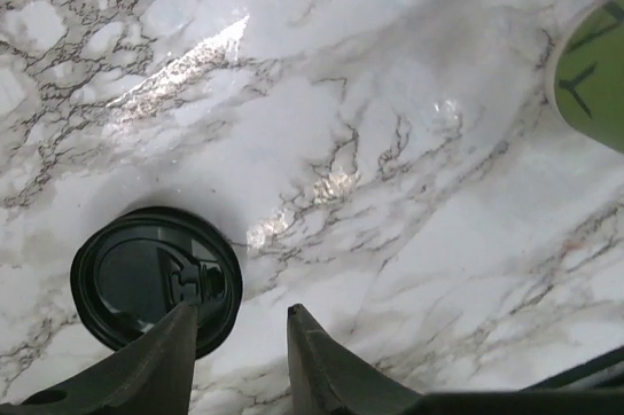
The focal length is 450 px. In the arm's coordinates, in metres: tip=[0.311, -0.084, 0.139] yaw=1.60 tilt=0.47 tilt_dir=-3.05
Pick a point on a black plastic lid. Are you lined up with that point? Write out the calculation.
Black plastic lid: pixel (158, 257)
Going straight down, the gripper lands at: (255, 204)
Error right in the picture ≈ -0.053 m
Error up in the picture ≈ -0.023 m
Picture right, in the arm's axes = (cos(yaw), sin(yaw)) = (cos(1.60), sin(1.60)) = (-0.029, 1.000)
Picture up, in the arm's axes = (-sin(yaw), cos(yaw)) = (-1.000, -0.029)
Move = error right × picture right + error up × picture up = -0.053 × (-0.029, 1.000) + (-0.023) × (-1.000, -0.029) = (0.025, -0.052) m
Target = tip + move = (0.311, -0.084) + (0.025, -0.052) = (0.336, -0.136) m
Length of the move = √(0.025² + (-0.052)²) = 0.058 m
Lined up (within 0.02 m)? 0.058 ≥ 0.02, so no
